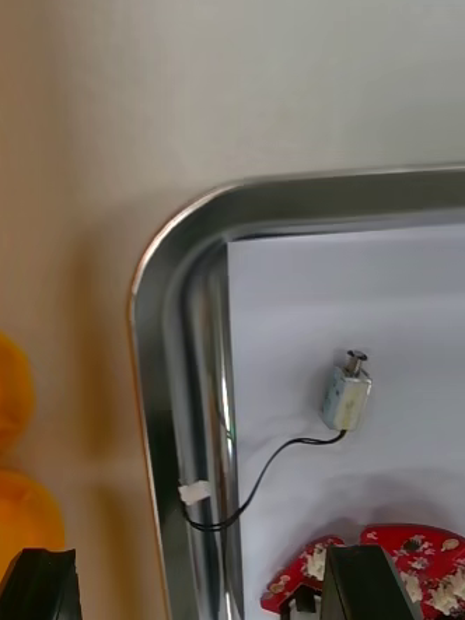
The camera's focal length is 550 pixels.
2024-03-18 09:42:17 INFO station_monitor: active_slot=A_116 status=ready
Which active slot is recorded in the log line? A_116
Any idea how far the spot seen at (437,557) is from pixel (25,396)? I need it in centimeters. 16.4
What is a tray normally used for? Holding or carrying items
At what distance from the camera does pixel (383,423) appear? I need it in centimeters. 20.6
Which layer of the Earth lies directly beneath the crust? The mantle
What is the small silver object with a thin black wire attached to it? It appears to be a small electric motor.
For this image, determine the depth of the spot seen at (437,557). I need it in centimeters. 21.2
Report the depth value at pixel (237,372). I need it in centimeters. 19.2
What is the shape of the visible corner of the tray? Rounded
